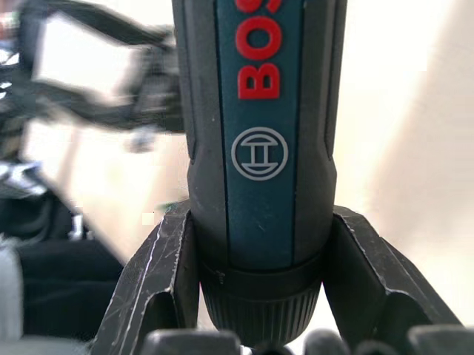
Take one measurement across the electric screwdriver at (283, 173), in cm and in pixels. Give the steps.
Real span ≈ 3.4 cm
Opposite edges: (188, 173), (335, 173)
Span in pixels = 335 - 188 = 147 px
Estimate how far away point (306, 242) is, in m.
0.068
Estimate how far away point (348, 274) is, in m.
0.067
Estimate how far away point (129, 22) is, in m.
0.155
